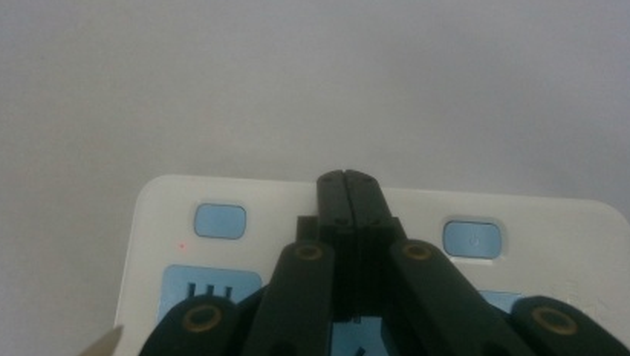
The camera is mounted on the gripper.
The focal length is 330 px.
Compare the power strip seen at (555, 222) with point (262, 168): which one is closer to the camera? Answer in a sentence. Answer: The closer one is the power strip seen at (555, 222).
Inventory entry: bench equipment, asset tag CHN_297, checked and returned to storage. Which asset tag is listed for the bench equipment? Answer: The bench equipment's asset tag is CHN_297.
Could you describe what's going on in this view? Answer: A black gripper with its two fingers close together reaches over a white panel with rounded corners and light blue parts. The panel lies on a plain greyish surface, and the picture is a little hazy.
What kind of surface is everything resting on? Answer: A plain, pale grey surface.
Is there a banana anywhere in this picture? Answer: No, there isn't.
